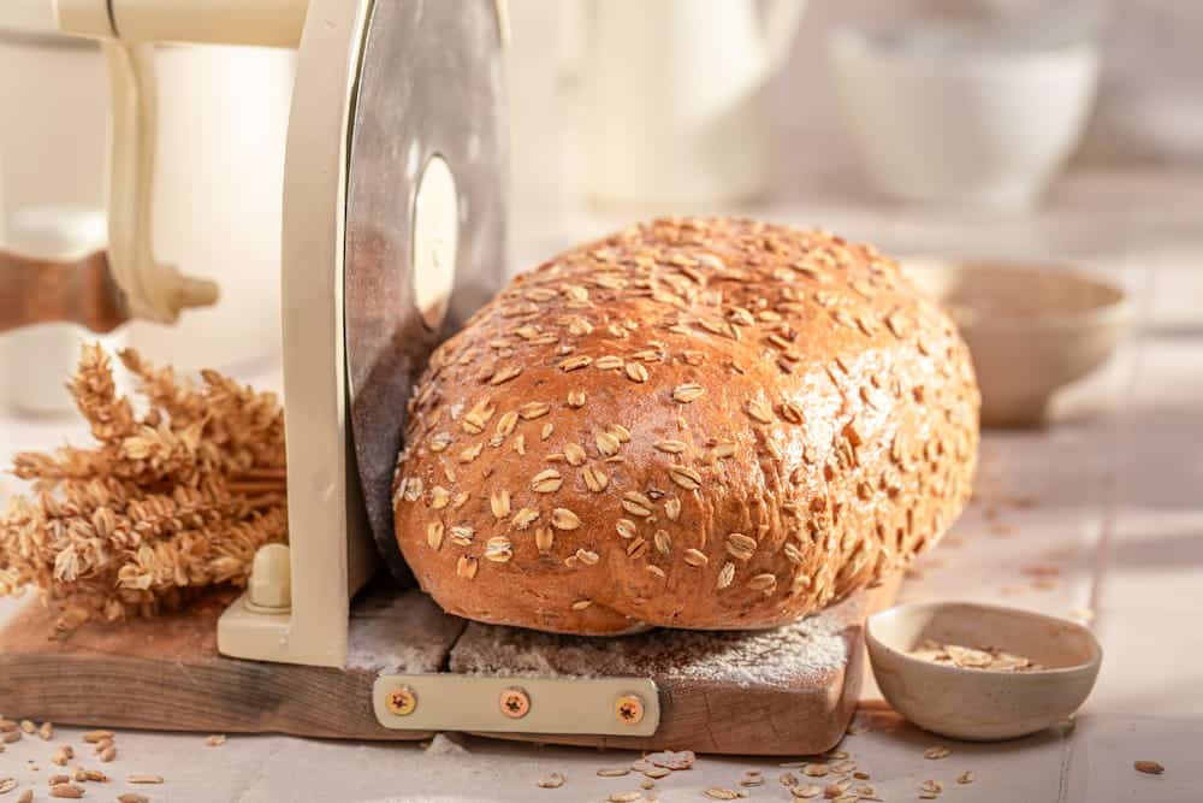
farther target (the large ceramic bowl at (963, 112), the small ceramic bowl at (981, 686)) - The large ceramic bowl
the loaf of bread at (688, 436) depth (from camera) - 82 cm
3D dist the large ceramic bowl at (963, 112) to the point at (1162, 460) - 51 cm
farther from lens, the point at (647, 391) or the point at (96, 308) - The point at (96, 308)
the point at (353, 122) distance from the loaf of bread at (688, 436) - 15 cm
